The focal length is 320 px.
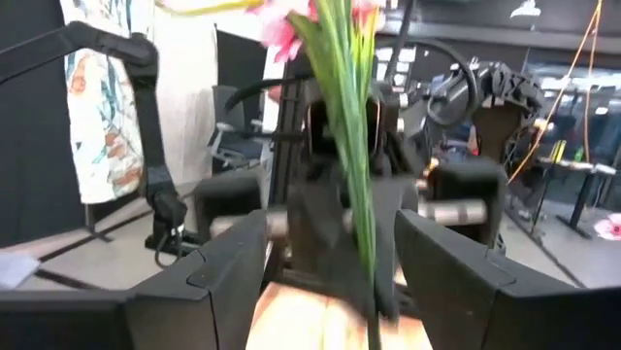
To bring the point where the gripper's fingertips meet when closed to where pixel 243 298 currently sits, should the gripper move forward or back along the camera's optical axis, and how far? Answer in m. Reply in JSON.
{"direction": "back", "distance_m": 0.031}

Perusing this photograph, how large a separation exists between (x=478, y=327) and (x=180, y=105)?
3.31m

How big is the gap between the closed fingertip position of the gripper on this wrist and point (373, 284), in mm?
40

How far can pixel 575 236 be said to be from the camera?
344.5cm

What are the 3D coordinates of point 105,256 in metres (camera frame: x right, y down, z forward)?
(-1.318, 0.546, 2.035)

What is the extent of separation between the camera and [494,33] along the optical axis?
12.126ft

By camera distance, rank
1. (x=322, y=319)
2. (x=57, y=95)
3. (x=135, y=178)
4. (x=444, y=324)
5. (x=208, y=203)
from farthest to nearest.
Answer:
(x=135, y=178), (x=57, y=95), (x=322, y=319), (x=208, y=203), (x=444, y=324)

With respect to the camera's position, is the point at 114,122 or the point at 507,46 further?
the point at 507,46

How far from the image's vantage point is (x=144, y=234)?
7.754 ft

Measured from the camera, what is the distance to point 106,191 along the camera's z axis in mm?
2274

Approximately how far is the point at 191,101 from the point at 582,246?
13.934 feet

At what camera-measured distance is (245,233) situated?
3.34 inches

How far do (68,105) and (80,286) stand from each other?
1137mm

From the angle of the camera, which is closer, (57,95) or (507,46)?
(57,95)

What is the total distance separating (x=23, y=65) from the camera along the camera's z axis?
0.45 m

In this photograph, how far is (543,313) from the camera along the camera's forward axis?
0.160 feet

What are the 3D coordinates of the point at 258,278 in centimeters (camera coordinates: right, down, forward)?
(-1.5, 3.1, 9.3)

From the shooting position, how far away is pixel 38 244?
2.02 meters

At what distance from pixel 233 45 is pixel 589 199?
4493 mm

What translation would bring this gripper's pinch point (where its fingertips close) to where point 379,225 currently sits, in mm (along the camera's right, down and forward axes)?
(25, 8, 46)

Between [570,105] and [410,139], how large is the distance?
15.074ft

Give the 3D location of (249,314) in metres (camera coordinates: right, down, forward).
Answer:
(-0.016, 0.039, 0.085)

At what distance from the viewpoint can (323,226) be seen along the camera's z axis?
163mm

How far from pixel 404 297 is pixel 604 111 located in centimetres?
456.9

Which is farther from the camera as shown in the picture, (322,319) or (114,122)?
(114,122)

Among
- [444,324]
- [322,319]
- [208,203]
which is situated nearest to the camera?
[444,324]

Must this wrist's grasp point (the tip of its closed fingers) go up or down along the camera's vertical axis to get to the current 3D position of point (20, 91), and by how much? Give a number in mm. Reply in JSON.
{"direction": "up", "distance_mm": 478}
